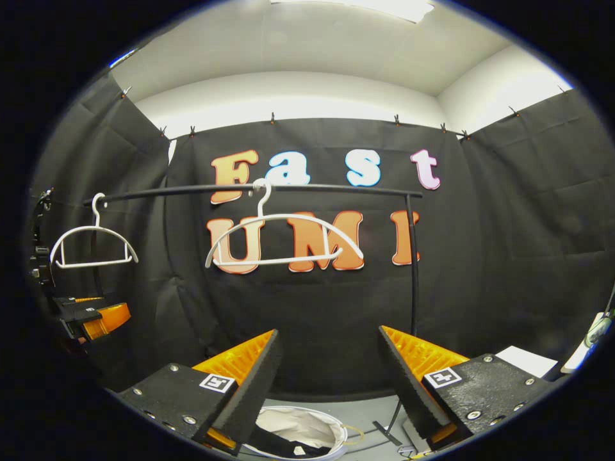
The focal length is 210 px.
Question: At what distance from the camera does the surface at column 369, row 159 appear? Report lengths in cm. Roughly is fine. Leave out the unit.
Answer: 108

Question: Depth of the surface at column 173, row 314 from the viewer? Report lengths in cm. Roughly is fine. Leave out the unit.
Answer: 86

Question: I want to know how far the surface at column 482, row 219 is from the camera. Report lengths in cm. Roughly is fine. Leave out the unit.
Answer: 102

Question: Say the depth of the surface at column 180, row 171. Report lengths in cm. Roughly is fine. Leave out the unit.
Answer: 110

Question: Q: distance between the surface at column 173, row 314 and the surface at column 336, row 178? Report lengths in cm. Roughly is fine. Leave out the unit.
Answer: 123

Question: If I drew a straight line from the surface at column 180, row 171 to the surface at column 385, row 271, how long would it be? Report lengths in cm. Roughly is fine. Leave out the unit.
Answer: 140

